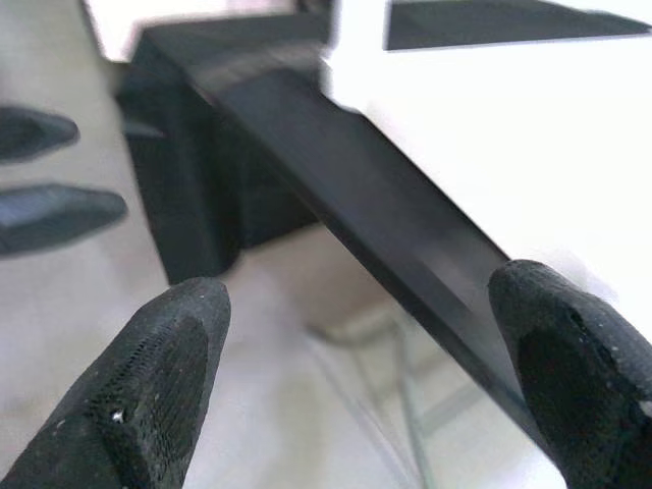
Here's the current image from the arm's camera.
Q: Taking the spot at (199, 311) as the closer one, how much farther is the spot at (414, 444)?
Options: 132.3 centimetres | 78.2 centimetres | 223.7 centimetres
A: 78.2 centimetres
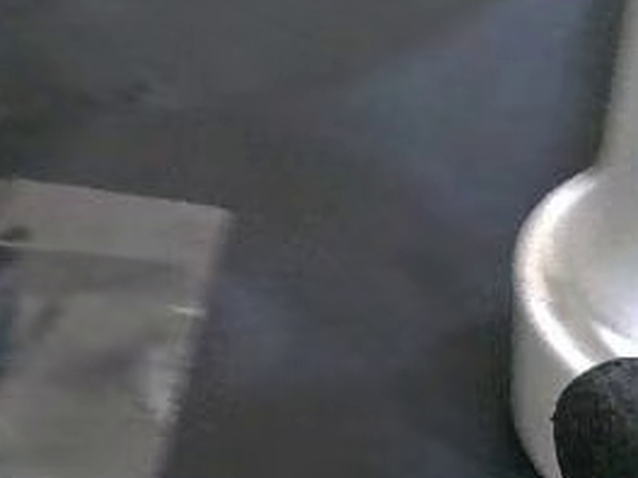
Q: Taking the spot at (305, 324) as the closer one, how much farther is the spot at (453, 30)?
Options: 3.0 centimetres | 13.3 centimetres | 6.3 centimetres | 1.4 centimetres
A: 6.3 centimetres
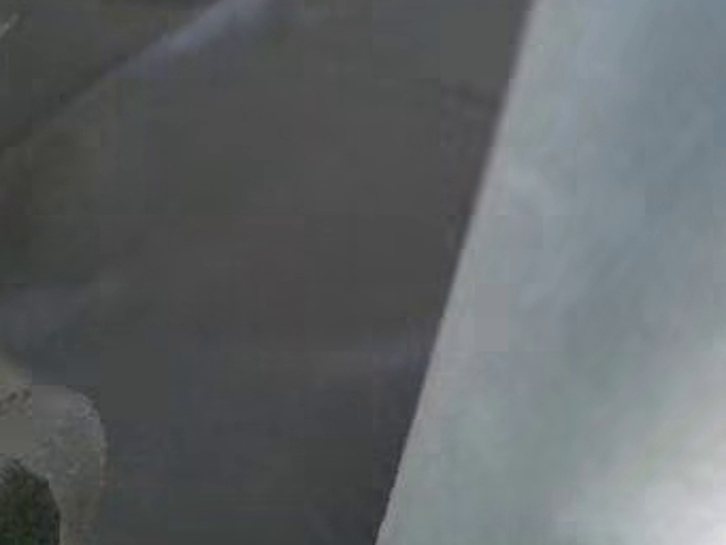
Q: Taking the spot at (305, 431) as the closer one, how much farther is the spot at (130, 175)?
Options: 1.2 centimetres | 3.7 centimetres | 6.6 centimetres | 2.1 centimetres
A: 6.6 centimetres
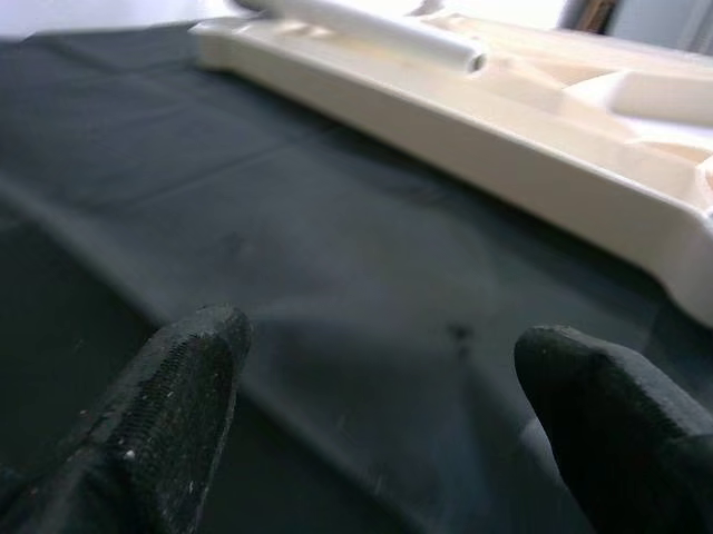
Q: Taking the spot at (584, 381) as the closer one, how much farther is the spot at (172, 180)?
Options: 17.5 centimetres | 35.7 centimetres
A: 17.5 centimetres
